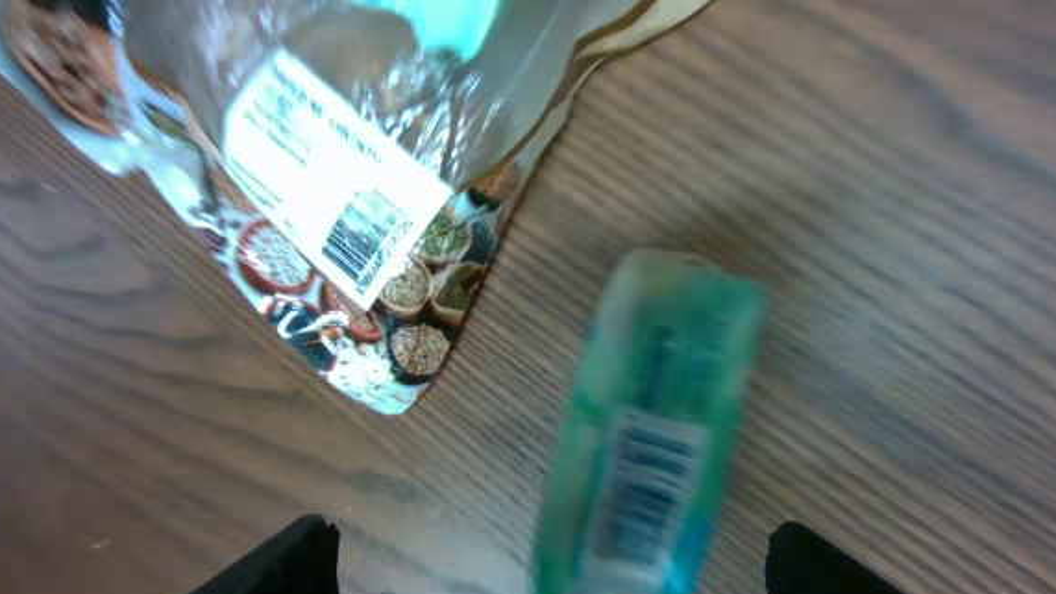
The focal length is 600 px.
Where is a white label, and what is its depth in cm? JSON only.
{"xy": [328, 176], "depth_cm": 13.5}
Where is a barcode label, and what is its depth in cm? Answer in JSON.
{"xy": [650, 487], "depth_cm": 10.6}
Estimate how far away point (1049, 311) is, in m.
0.131
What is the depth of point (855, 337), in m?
0.141
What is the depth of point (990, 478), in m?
0.135
